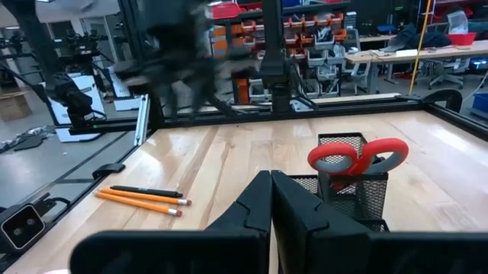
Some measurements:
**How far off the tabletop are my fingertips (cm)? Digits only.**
17.8

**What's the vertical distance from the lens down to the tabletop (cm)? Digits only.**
24.2

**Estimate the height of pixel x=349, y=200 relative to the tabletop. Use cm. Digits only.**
6.5

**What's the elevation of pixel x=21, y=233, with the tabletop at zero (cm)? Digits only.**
3.0

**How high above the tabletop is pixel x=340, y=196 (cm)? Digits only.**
6.8

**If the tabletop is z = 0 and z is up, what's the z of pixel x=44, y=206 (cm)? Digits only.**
3.1

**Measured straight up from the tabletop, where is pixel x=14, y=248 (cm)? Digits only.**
2.0

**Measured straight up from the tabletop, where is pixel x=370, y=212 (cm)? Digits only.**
5.4

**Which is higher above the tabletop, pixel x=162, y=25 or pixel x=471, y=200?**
pixel x=162, y=25

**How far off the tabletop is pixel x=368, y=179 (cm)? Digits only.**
9.6

